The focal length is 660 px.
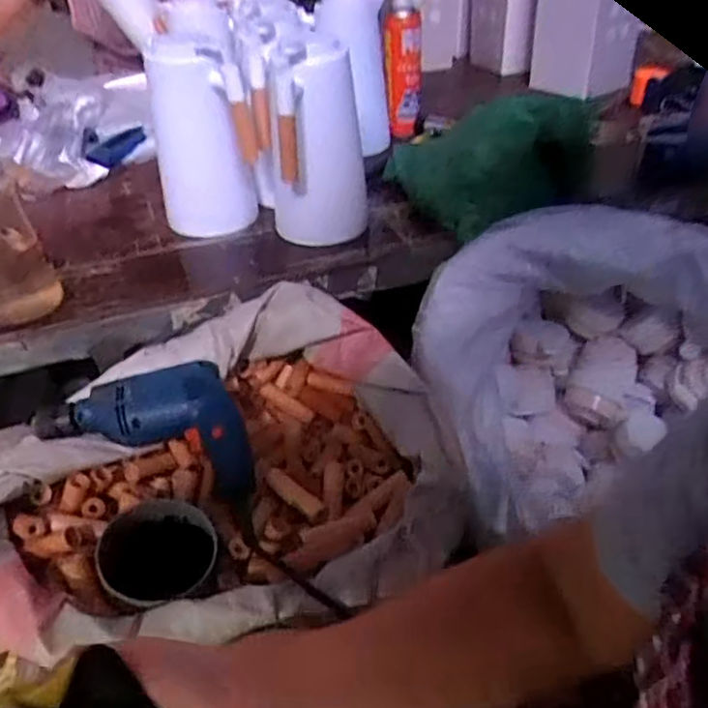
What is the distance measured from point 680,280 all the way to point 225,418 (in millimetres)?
575

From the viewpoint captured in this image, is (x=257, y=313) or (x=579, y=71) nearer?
(x=257, y=313)

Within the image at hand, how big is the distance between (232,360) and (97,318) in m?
0.17

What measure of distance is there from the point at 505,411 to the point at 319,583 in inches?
13.33

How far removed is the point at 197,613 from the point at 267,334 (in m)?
0.34

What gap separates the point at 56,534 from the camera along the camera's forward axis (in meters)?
0.63

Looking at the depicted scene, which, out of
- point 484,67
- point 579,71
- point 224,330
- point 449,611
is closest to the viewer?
point 449,611

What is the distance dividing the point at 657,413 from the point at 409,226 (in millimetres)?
440

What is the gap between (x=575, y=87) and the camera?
4.172 feet

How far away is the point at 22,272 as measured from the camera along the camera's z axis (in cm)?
79.1

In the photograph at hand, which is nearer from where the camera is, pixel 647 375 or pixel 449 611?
pixel 449 611

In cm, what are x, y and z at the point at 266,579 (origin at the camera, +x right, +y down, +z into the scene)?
(-8.0, 20.6, 60.0)

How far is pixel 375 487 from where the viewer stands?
2.283 ft

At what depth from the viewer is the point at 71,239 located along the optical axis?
1.01 metres

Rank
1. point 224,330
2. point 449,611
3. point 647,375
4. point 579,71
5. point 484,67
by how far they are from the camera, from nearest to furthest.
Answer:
1. point 449,611
2. point 224,330
3. point 647,375
4. point 579,71
5. point 484,67

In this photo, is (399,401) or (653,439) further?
(653,439)

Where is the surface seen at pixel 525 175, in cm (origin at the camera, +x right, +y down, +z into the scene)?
(24.8, -25.7, 94.8)

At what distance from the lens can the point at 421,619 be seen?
40.4 centimetres

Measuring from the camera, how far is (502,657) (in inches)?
15.71

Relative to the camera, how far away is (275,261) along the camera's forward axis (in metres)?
0.89

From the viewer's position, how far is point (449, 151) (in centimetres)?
100.0

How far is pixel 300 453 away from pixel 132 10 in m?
1.74

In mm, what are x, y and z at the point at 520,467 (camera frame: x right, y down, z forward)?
(200, 136, 787)
